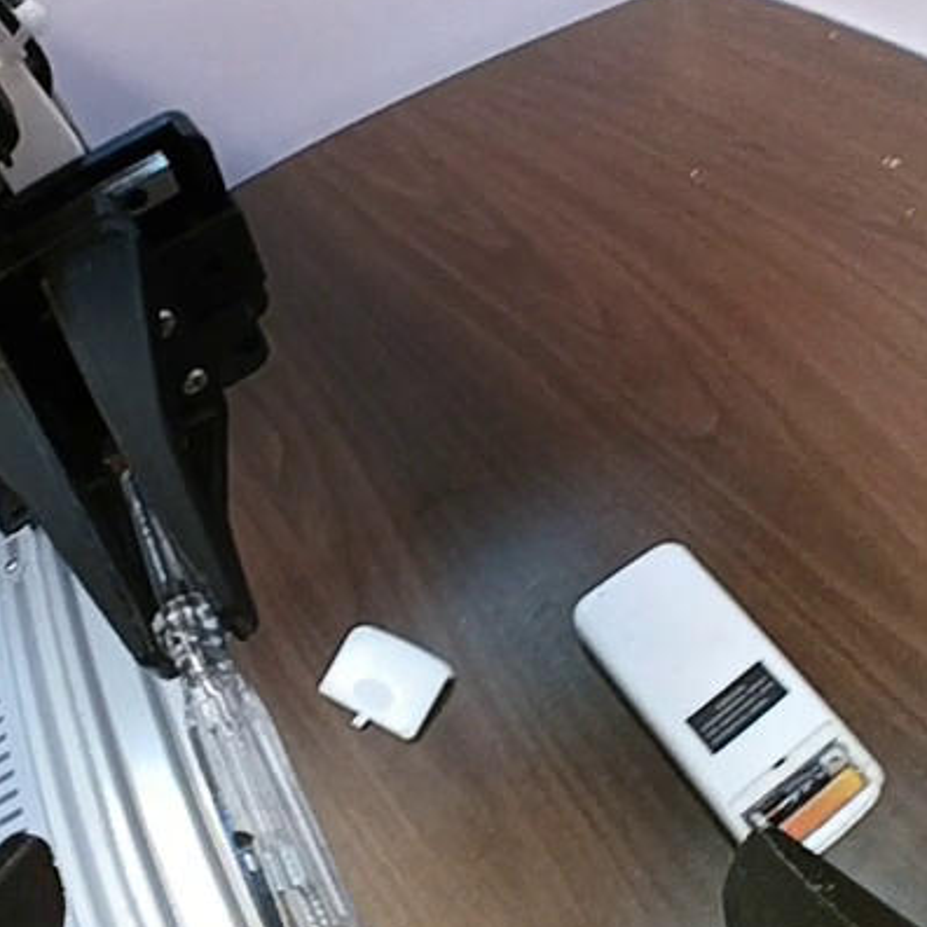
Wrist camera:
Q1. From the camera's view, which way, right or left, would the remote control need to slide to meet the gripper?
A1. left

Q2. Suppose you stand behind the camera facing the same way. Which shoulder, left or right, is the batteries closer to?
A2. right

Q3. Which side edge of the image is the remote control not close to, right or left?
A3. left

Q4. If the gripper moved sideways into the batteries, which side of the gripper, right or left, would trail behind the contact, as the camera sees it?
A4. left

